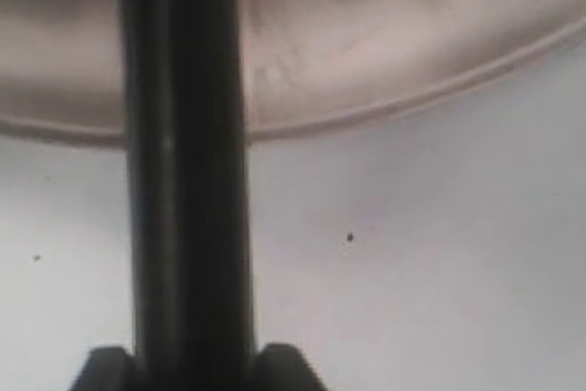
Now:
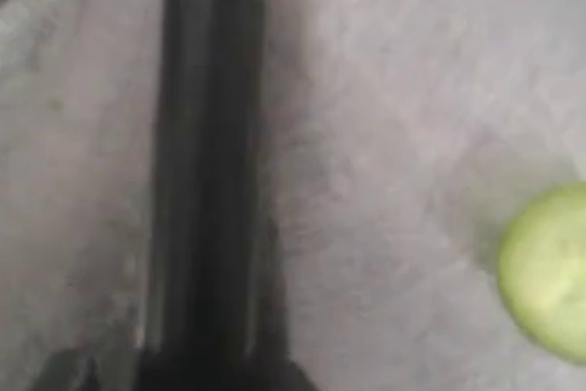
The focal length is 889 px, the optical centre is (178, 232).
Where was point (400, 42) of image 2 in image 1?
out of view
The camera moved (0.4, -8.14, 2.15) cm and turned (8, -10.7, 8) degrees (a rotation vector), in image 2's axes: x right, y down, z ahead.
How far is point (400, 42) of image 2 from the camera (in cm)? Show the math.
Match in image 1: out of view, so can't triangulate
Depth ~ 11.7 cm
